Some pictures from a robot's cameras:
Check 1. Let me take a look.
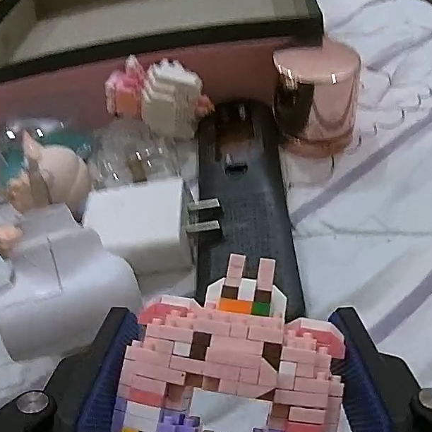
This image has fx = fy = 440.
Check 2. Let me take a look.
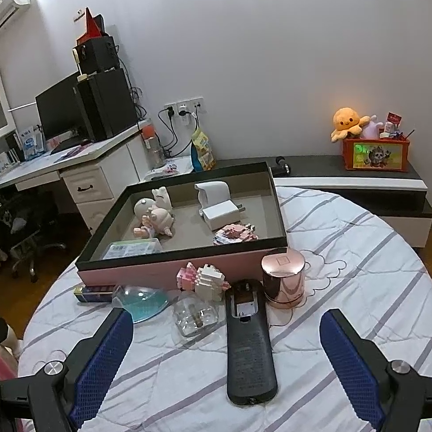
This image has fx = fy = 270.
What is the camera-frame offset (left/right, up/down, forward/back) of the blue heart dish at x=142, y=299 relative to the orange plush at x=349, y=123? Left: 66.8 cm, then down: 60.1 cm, then back: 75.6 cm
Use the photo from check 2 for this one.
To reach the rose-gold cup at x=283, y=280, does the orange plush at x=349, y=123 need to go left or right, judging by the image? Left
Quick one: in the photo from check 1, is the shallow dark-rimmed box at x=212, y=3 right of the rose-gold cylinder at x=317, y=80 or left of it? Left
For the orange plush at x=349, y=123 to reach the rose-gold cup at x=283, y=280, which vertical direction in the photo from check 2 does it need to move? Down
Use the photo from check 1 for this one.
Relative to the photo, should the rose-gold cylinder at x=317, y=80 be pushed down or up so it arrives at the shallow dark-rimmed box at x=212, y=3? Up
